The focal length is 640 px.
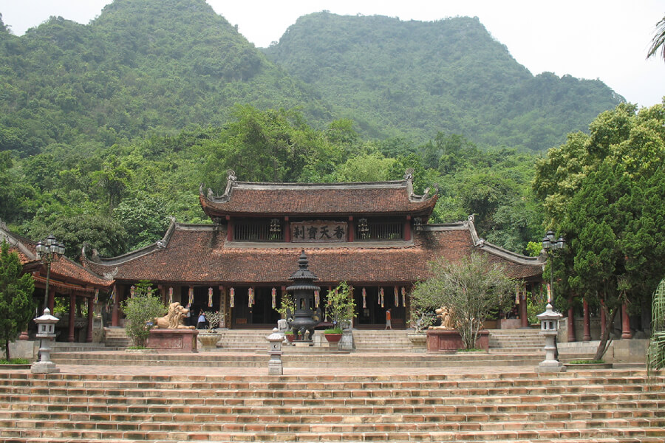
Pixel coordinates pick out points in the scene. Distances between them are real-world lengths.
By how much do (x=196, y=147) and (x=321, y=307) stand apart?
29418mm

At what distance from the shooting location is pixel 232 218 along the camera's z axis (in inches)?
1296

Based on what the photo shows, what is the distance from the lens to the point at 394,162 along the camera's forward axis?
182 ft

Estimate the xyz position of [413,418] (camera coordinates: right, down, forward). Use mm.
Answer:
(1492, 3632, 11852)

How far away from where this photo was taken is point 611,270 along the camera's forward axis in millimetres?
16203

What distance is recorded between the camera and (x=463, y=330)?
20969mm

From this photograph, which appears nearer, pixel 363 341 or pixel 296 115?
pixel 363 341

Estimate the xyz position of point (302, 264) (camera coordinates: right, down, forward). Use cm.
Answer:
(-111, 161, 2394)

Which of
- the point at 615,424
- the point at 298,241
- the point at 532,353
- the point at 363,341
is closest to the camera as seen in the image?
the point at 615,424

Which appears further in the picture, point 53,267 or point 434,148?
point 434,148

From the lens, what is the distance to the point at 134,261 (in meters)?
30.6

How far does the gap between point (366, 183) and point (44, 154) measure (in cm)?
3755

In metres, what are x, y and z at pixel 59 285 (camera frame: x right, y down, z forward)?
(-9.44, 2.21, 22.22)

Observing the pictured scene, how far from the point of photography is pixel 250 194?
3403 cm

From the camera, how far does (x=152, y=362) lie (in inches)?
707

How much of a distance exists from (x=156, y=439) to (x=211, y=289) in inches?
728

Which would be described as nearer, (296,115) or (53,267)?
(53,267)

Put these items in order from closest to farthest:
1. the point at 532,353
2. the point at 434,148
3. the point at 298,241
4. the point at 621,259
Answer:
the point at 621,259, the point at 532,353, the point at 298,241, the point at 434,148

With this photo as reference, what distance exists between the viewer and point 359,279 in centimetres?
2905

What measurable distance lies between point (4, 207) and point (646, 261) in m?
44.0

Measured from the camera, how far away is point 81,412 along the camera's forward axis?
40.3 feet

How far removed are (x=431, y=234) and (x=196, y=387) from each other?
21749 millimetres

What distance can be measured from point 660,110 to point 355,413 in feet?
69.9
